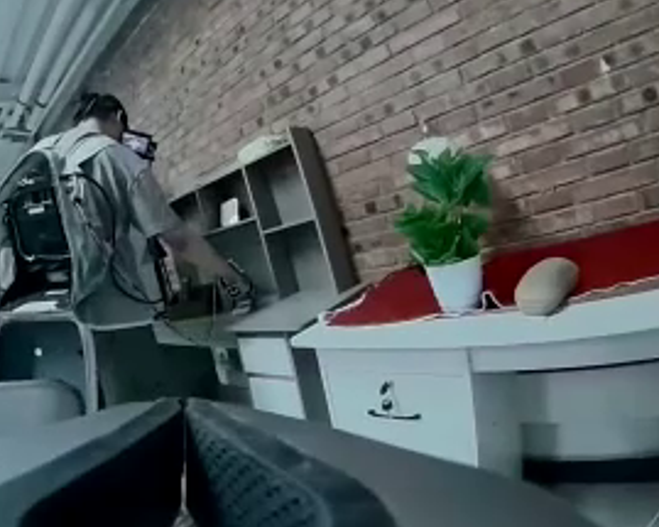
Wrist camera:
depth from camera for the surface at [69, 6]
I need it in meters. I'd estimate 1.36 metres.
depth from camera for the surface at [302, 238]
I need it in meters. I'd estimate 1.48 metres.
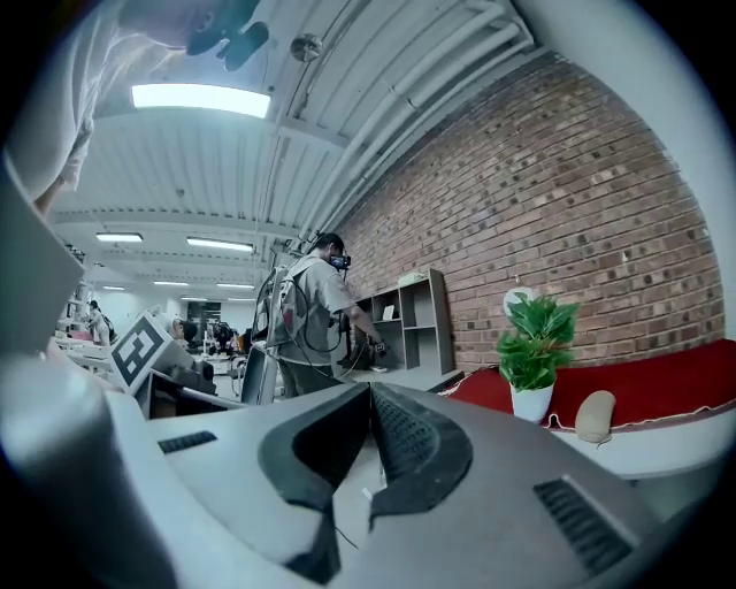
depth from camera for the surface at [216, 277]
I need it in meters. I'd estimate 3.68 metres.
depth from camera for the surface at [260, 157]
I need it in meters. I'd estimate 1.48 metres.
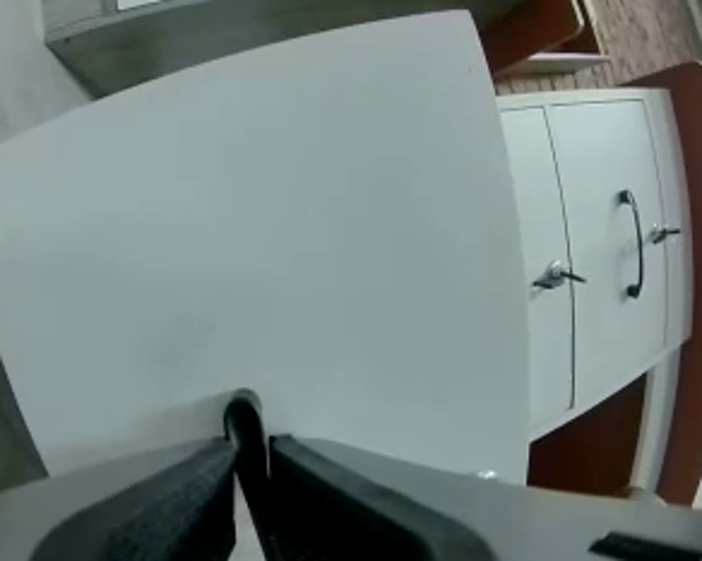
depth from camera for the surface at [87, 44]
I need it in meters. I'd estimate 0.30 metres.
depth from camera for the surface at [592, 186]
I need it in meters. I'd estimate 0.34 metres.
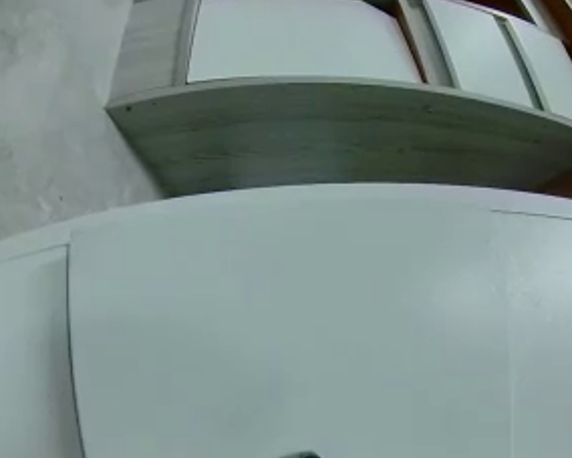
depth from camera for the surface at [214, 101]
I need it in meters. I'd estimate 0.36 metres.
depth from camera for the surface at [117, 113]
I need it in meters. I'd estimate 0.35 metres.
